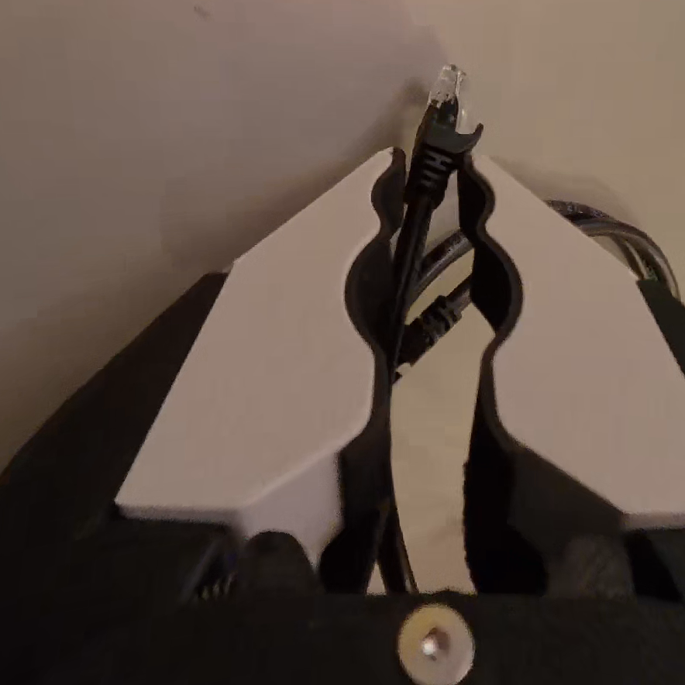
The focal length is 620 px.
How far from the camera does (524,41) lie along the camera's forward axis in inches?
6.42

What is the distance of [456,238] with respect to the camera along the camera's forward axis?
165mm

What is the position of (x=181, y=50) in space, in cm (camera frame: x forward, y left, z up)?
(12.8, 3.3, 6.3)

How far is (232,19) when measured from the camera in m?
0.130

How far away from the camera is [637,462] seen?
2.69 inches

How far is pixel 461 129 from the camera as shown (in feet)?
0.523

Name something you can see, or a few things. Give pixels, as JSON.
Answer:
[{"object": "clear plug", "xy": [447, 82]}, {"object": "black ethernet cord", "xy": [425, 183]}]

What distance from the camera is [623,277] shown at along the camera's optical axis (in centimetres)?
9.0

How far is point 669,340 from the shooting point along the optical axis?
0.080m

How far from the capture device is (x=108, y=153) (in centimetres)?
13.0

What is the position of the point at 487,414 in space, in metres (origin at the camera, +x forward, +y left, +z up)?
(0.075, -0.018, -0.008)
